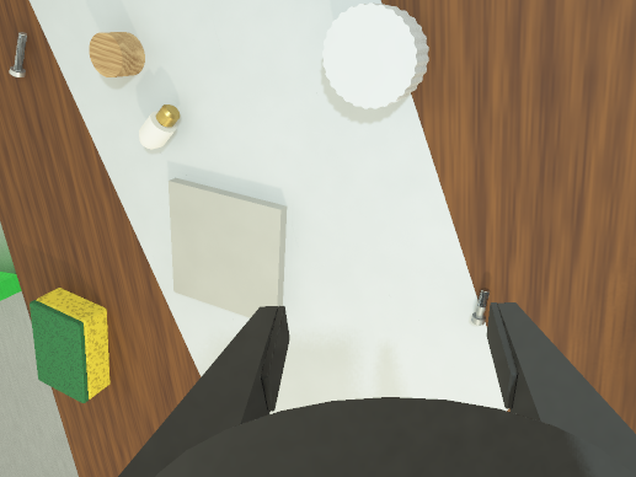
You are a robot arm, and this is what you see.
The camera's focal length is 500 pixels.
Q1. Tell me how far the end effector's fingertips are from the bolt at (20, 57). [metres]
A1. 0.448 metres

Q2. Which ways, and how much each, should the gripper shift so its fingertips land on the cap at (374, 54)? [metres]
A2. 0.005 metres to the left, 0.018 metres up, 0.200 metres forward

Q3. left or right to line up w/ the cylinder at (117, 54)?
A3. Left

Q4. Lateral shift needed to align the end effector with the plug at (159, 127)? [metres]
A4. 0.166 metres to the left

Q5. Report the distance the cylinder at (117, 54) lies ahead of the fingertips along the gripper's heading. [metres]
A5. 0.272 metres

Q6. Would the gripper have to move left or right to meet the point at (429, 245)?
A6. Right

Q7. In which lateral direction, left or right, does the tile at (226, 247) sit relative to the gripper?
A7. Left

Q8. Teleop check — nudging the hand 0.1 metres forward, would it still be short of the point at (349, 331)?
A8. Yes

